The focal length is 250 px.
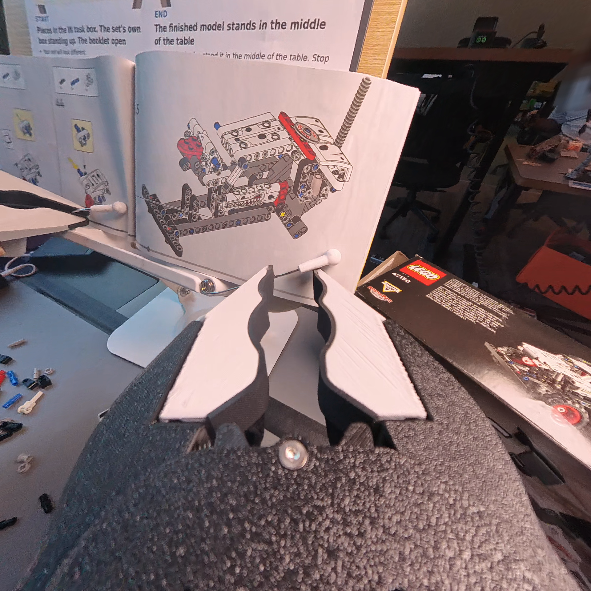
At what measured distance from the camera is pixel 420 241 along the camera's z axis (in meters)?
1.89

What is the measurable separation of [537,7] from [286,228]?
355.7cm

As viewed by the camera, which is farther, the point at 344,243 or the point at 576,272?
the point at 576,272

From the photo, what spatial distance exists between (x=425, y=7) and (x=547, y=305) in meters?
2.87

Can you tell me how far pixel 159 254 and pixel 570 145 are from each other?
1929mm

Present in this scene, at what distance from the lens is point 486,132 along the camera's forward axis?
128.2 centimetres

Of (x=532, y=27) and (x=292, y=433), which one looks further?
(x=532, y=27)

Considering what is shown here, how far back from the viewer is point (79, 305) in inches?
15.08

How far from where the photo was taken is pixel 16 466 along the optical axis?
0.23 metres

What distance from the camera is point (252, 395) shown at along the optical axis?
0.07m

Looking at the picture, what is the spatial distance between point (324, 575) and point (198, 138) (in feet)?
0.64

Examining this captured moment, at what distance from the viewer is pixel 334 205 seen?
14.3 cm

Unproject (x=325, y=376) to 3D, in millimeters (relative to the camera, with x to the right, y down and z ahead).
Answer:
(9, 24, 73)

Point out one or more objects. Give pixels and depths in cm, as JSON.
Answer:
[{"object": "instruction booklet", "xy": [255, 96], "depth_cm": 13.9}, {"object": "table", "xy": [64, 335], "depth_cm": 34.0}]

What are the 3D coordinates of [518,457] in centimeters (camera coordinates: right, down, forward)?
(12.9, 9.4, 14.3)

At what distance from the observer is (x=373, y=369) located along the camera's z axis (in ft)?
0.25

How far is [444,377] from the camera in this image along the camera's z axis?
0.07m

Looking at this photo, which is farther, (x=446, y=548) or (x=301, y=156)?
(x=301, y=156)
